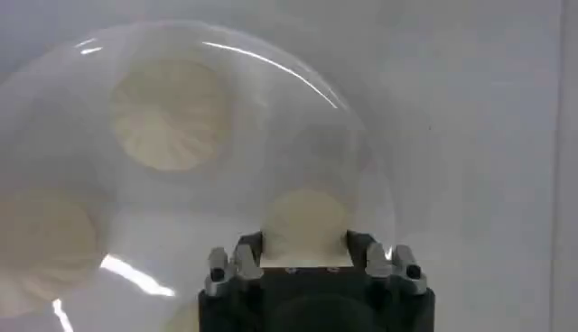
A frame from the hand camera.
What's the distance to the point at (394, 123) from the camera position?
26.0cm.

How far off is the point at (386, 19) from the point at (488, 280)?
26.2cm.

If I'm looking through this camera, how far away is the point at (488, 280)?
27.9cm.

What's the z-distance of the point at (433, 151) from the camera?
26.7cm.

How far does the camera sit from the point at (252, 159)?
23.0cm.

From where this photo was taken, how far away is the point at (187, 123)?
21.8cm.

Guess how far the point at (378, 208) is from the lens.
23.9cm.

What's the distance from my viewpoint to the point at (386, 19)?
25.9cm.

